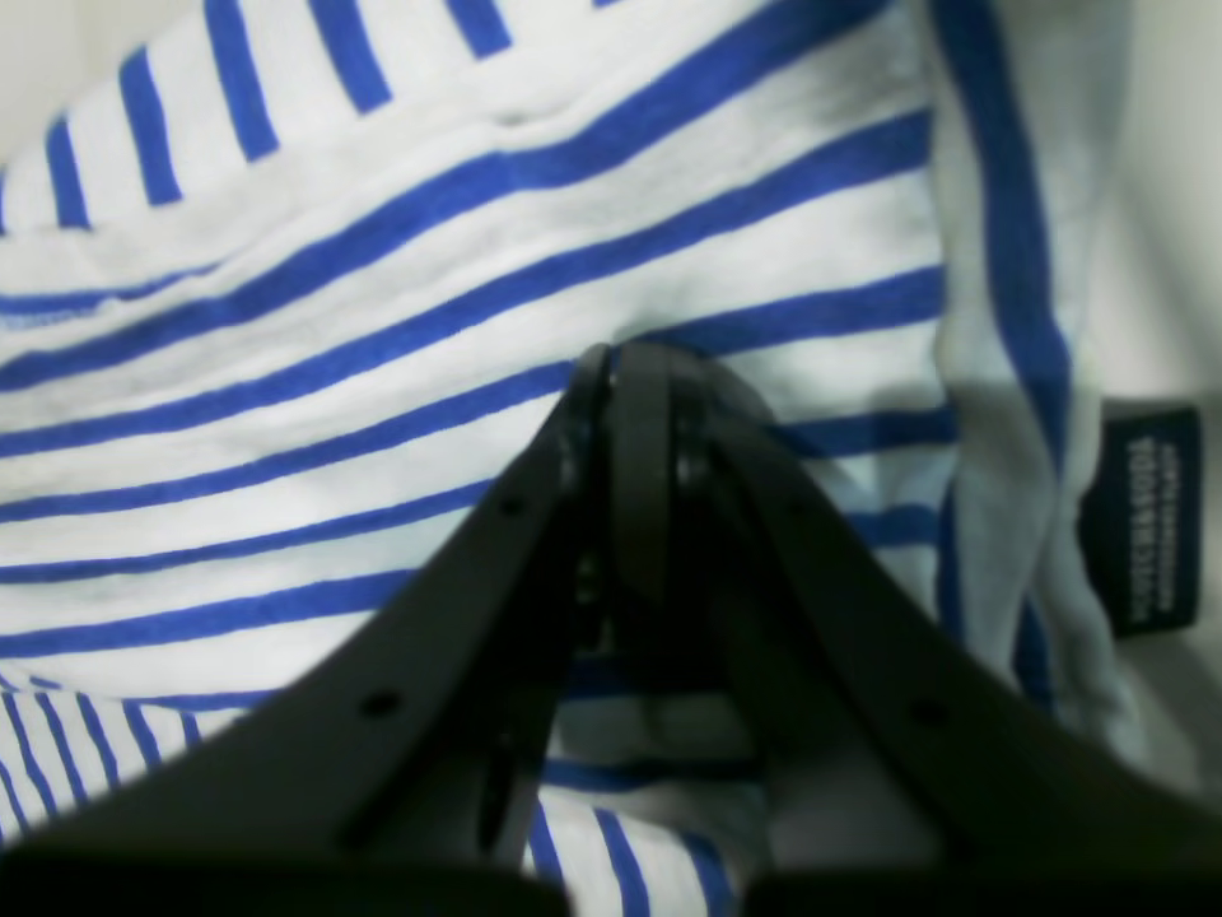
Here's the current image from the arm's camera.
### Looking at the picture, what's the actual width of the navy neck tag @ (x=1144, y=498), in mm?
18 millimetres

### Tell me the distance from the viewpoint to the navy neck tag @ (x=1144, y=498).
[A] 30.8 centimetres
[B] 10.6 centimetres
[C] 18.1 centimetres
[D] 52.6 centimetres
B

